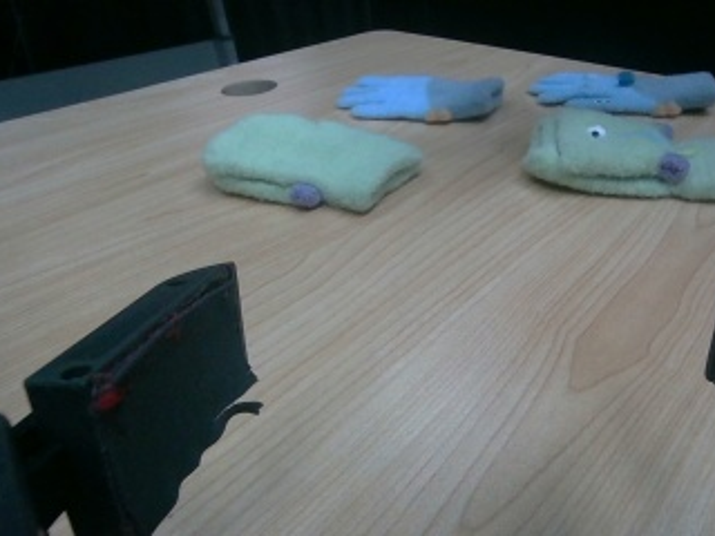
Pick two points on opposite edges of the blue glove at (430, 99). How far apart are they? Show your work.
Real size ≈ 12.9 cm
Edge pixels: (338, 99), (501, 99)
Size in the image = 501 - 338 = 163 px
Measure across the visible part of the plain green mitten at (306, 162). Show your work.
Real size ≈ 11.2 cm
Edge pixels: (207, 146), (408, 179)
Size in the image = √((408 - 207)² + (179 - 146)²) = 204 px
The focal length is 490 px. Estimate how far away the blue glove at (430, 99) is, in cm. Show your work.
Depth = focal length · real size / size in the image = 490 · 12.9 / 163 = 38.8 cm
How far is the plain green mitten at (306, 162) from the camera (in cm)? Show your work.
Depth = focal length · real size / size in the image = 490 · 11.2 / 204 = 26.9 cm
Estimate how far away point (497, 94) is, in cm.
36.5
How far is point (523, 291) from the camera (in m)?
0.201
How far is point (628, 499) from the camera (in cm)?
13.0
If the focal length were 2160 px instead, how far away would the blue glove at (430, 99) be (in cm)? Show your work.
Depth = focal length · real size / size in the image = 2160 · 12.9 / 163 = 170.9 cm
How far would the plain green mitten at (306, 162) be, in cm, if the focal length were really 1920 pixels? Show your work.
Depth = focal length · real size / size in the image = 1920 · 11.2 / 204 = 105.4 cm
